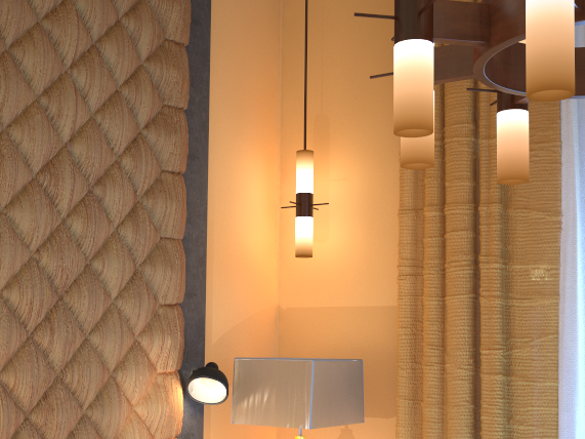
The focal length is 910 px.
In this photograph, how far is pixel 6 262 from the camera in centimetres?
314

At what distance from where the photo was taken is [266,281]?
4.74 metres

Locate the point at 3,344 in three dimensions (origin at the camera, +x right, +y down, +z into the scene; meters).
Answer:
(-1.01, 0.43, 3.10)

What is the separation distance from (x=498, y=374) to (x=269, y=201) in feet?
5.07

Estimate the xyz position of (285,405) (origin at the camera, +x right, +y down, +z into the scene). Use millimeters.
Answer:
(-30, 806, 3899)

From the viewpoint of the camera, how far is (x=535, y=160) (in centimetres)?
403

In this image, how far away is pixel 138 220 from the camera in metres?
3.77

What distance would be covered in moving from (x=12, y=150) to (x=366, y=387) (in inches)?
84.6

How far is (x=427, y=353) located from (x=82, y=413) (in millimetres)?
1576

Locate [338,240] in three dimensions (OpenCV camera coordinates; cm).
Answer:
(23, 11, 467)

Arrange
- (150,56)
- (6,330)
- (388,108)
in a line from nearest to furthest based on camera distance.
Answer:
(6,330) < (150,56) < (388,108)

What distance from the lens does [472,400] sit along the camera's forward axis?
13.2 ft

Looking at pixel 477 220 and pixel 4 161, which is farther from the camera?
pixel 477 220

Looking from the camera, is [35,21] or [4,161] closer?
[4,161]

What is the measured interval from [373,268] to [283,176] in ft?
2.43

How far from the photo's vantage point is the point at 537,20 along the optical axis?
1744 mm

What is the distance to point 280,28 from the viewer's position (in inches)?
198

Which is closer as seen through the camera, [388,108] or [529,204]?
[529,204]

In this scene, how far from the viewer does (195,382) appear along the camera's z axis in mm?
4014

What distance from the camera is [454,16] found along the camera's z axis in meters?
2.09

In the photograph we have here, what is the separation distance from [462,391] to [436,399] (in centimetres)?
13

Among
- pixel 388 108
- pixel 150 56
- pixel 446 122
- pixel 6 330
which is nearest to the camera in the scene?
pixel 6 330

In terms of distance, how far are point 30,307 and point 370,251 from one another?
1.90 meters
